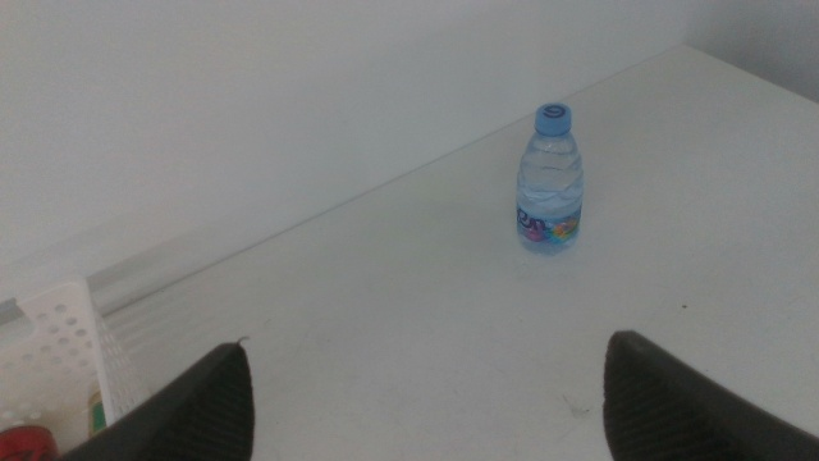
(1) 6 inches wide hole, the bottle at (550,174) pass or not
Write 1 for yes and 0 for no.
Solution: 1
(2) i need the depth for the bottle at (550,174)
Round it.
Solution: 21 inches.
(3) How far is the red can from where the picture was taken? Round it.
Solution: 19 inches.
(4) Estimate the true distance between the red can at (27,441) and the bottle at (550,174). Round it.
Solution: 20 inches.
